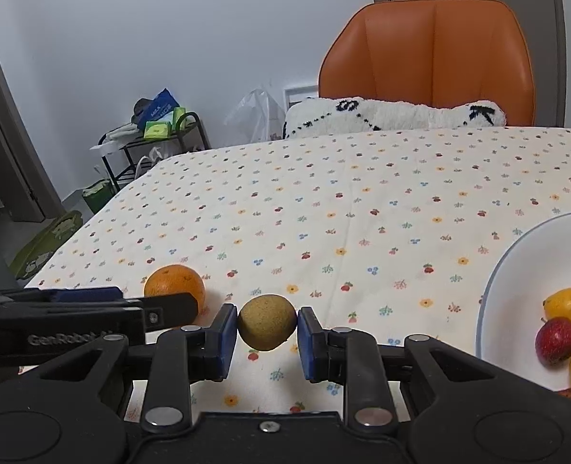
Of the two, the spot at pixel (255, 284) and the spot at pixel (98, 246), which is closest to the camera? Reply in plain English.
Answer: Should be the spot at pixel (255, 284).
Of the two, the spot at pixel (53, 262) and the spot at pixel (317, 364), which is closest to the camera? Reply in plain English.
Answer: Should be the spot at pixel (317, 364).
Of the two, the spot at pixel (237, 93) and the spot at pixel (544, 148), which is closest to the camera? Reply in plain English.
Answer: Should be the spot at pixel (544, 148).
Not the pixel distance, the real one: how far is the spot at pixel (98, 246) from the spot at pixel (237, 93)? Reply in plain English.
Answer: 1554 millimeters
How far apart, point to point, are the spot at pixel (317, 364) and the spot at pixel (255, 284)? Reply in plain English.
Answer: 158 millimeters or so.
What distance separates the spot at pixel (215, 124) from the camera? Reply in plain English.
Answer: Looks like 1873 millimeters.
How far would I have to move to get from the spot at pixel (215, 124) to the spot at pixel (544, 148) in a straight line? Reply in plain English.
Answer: Estimated: 1768 millimeters.
